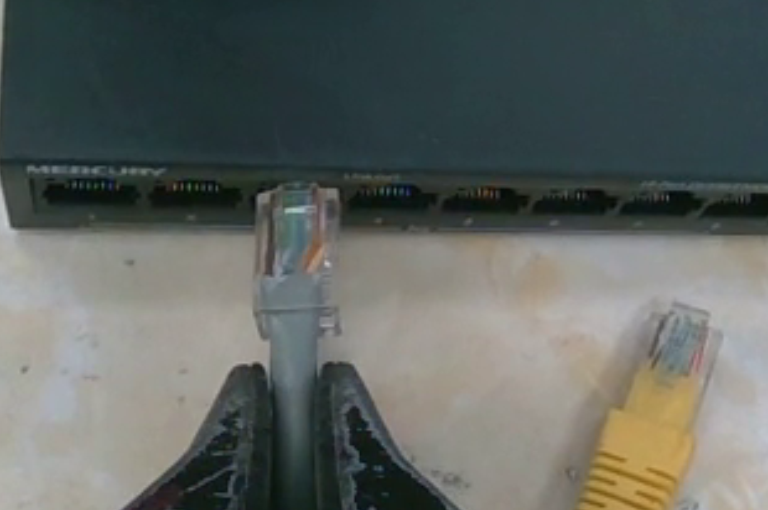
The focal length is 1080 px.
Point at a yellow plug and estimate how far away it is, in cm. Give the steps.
Location: (650, 432)
Opposite edges: (598, 440), (681, 472)
Size in the image = √((681 - 598)² + (472 - 440)²) = 89 px
Physical size ≈ 1.2 cm
Distance from the camera = focal length · physical size / size in the image = 1080 · 1.2 / 89 = 14.6 cm
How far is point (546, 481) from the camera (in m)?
0.16
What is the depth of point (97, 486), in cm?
15.1
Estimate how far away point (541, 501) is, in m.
0.16
